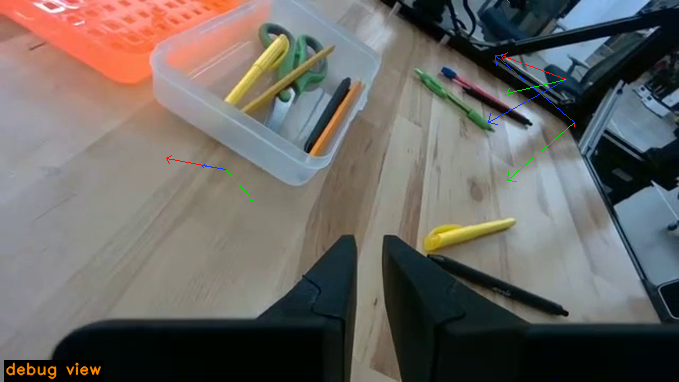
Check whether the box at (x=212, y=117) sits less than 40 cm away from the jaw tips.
yes

